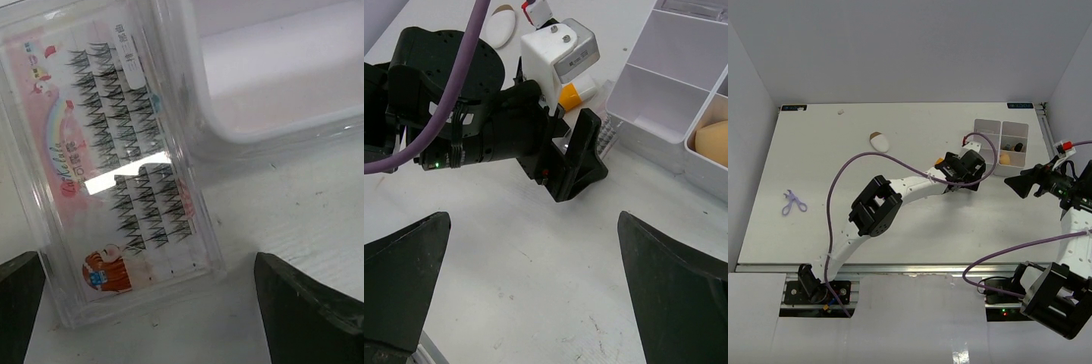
Query: does the gripper's pointing line pass within 0.03 metres of the white box at (307, 110)
Yes or no?
Result: No.
Query: What is the forward (approach-axis) distance from the jaw tips to the white box at (307, 110)?
Result: 0.044 metres.
